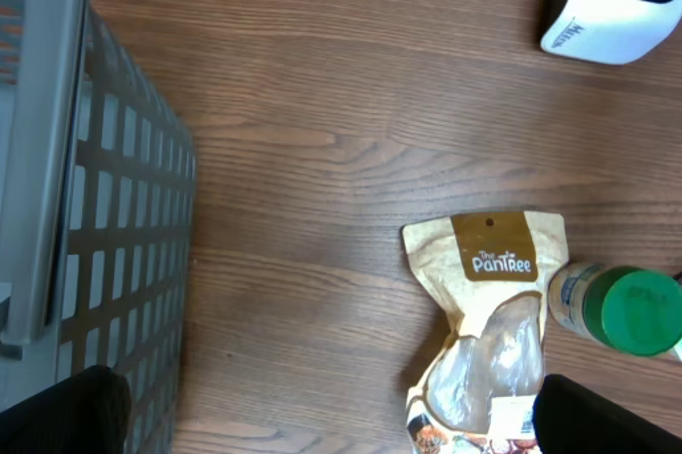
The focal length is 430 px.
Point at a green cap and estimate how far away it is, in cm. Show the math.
Position in the image: (634, 304)
Edge pixels: (626, 351), (646, 270)
Size in the image = sqrt((646 - 626)^2 + (351 - 270)^2) = 83 px
Physical size ≈ 6.3 cm
Distance from the camera = focal length * physical size / size in the image = 430 * 6.3 / 83 = 32.6 cm
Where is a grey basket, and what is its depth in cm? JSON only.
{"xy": [48, 151], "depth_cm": 13.5}
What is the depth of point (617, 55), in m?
0.379
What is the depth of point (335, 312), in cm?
40.9
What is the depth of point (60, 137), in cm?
13.9
